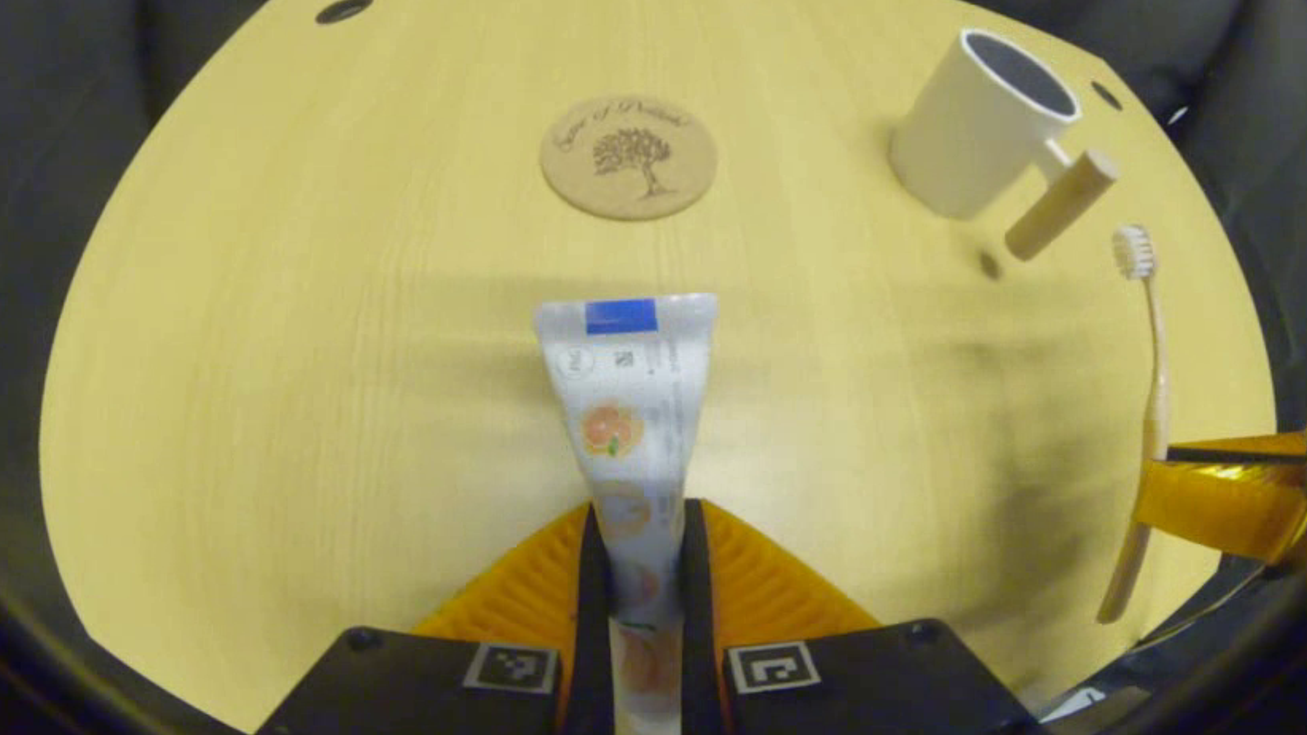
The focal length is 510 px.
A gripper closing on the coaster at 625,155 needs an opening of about 9 cm.
